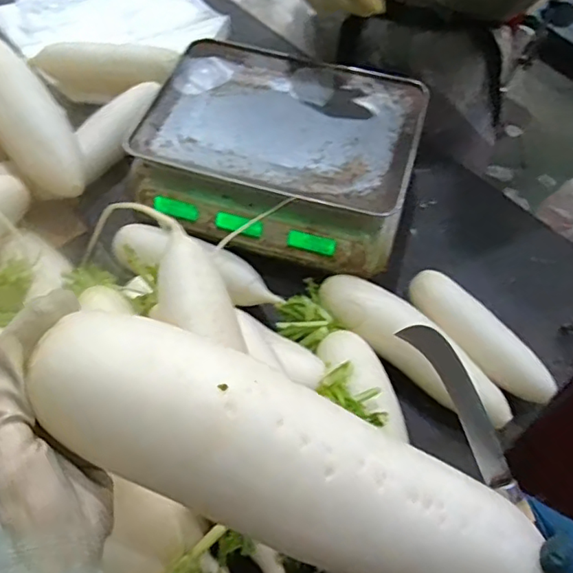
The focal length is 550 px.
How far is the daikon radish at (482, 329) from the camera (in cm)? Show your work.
Edges: (417, 273), (548, 400)
Real size ≈ 20.7 cm
Size in the image = sqrt((548 - 417)^2 + (400 - 273)^2) = 182 px
Distance from the camera = focal length * real size / size in the image = 550 * 20.7 / 182 = 62.6 cm
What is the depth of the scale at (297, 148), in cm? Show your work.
Edges: (127, 138), (403, 207)
Real size ≈ 37.2 cm
Size in the image = sqrt((403 - 127)^2 + (207 - 138)^2) = 284 px
Distance from the camera = focal length * real size / size in the image = 550 * 37.2 / 284 = 72.0 cm
